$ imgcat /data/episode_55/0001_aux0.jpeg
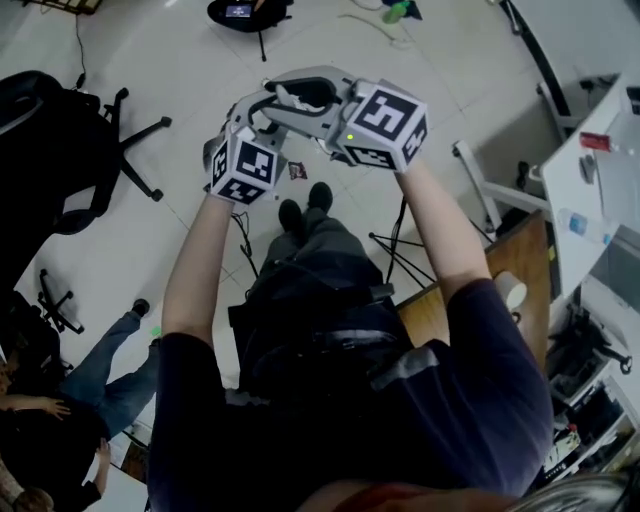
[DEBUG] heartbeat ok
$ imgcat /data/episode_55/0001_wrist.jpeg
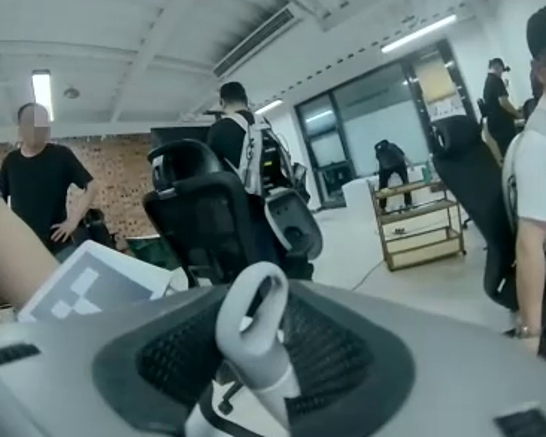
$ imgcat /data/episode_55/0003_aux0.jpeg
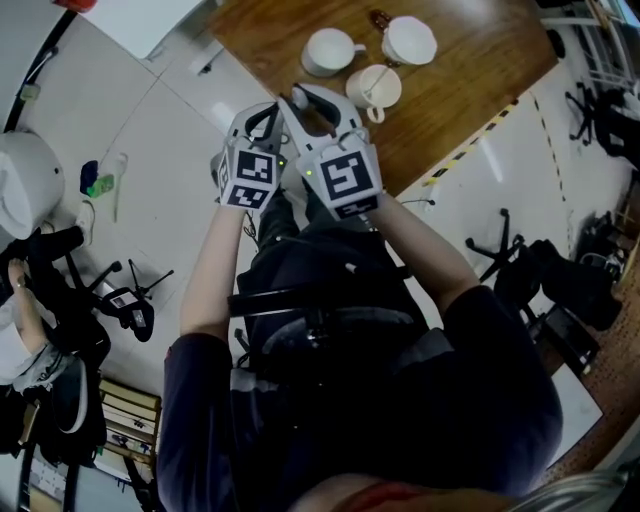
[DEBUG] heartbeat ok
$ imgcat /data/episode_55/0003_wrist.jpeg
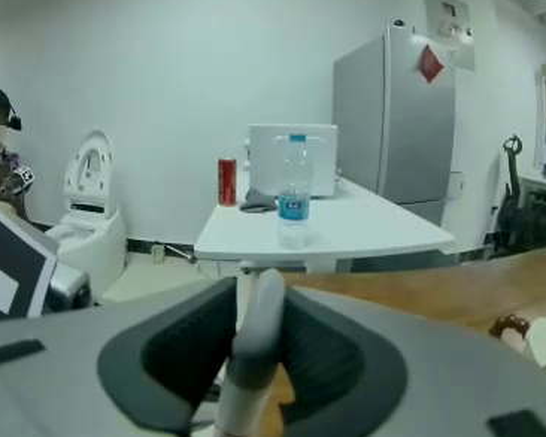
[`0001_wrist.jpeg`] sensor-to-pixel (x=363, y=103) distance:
3.84 m.
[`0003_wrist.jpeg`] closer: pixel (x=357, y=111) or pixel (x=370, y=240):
Pixel (x=370, y=240).
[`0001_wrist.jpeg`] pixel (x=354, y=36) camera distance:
2.68 m.
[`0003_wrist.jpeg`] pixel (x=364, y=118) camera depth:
1.05 m.
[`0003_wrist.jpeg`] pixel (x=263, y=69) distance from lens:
1.27 m.
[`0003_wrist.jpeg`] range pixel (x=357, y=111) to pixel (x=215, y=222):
1.00 m.
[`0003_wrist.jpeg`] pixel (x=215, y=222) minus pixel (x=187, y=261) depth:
-1.16 m.
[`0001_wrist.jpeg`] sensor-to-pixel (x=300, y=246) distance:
0.99 m.
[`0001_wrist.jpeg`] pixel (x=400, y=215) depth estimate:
1.77 m.
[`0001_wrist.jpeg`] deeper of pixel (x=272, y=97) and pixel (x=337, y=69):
Pixel (x=272, y=97).
